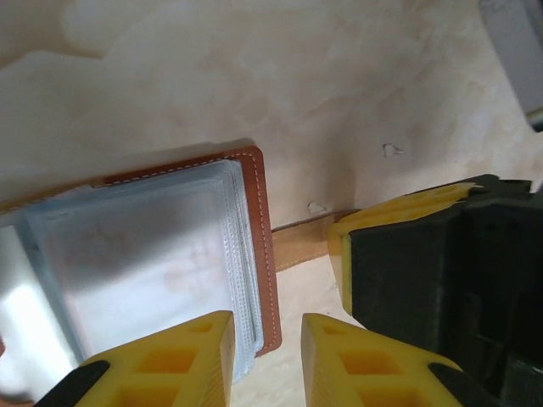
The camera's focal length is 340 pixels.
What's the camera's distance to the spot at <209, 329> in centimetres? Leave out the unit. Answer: 7.9
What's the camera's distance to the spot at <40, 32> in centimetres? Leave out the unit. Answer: 9.1
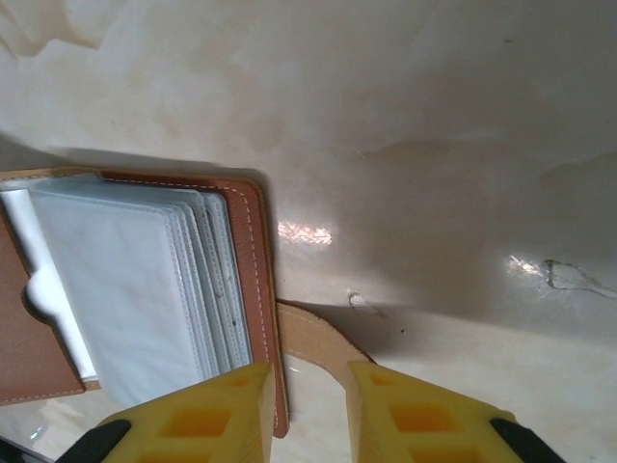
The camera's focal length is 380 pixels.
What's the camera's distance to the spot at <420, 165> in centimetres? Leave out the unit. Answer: 8.8
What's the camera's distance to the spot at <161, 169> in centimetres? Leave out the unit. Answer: 11.7
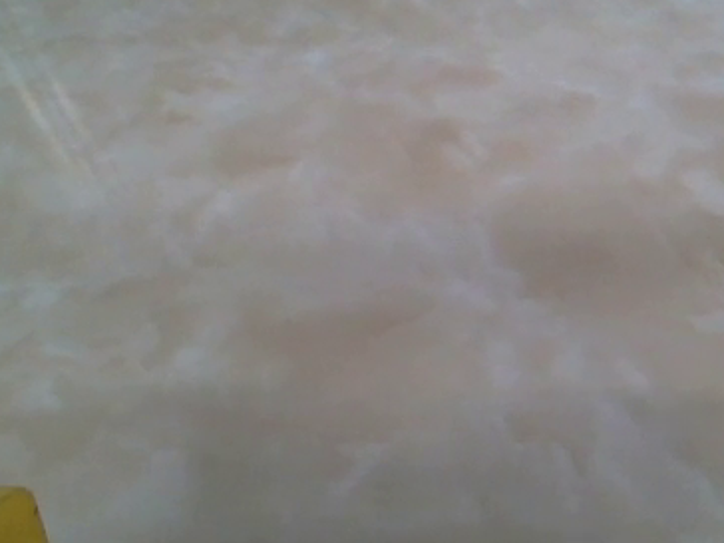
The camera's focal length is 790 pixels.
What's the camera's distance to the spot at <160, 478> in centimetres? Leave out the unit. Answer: 19.8
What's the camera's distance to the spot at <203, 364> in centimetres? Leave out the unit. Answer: 21.9
